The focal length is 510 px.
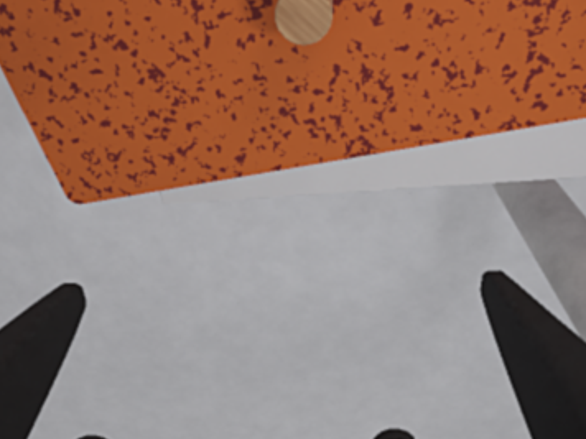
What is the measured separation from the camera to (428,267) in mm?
1297

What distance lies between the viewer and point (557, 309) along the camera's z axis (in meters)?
1.344

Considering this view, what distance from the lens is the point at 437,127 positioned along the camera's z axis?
1.476ft

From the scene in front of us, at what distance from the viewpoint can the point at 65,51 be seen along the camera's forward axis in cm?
43.7

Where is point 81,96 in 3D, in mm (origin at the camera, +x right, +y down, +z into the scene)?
(-189, -111, 457)

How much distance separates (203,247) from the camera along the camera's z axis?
131.0 cm

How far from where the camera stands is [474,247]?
1.255 m

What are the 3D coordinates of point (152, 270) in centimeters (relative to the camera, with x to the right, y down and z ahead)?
(-36.9, 13.4, 136.1)

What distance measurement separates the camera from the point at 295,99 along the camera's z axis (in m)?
0.445

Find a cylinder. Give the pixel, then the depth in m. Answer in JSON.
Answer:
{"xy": [305, 10], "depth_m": 0.345}

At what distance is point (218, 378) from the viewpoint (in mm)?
1571
